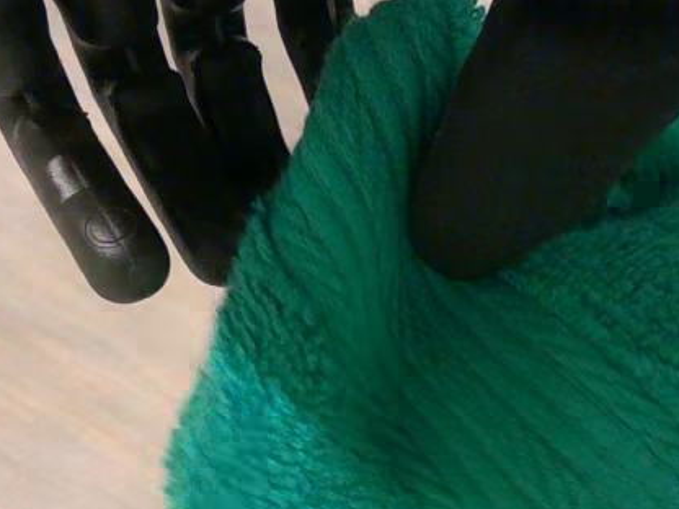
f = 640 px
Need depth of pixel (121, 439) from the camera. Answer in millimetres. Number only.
570

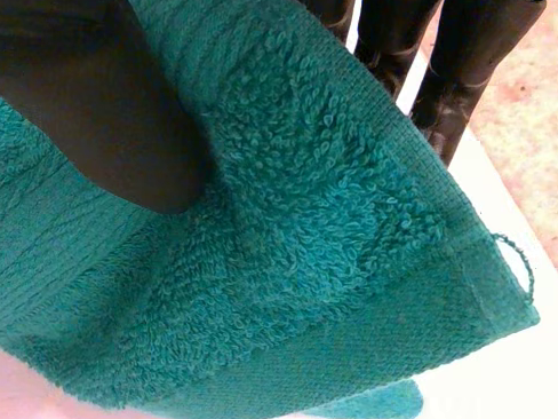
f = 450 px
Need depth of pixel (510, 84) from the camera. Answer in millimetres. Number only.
589

